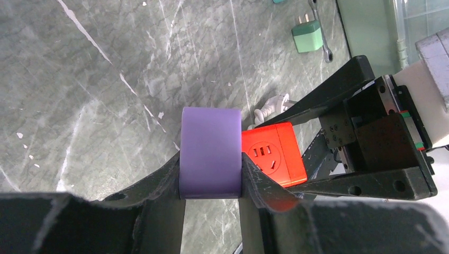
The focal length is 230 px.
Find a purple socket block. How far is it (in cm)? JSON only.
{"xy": [210, 125], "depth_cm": 11.8}
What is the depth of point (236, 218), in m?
0.37
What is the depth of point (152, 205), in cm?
6.9
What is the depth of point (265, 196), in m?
0.08
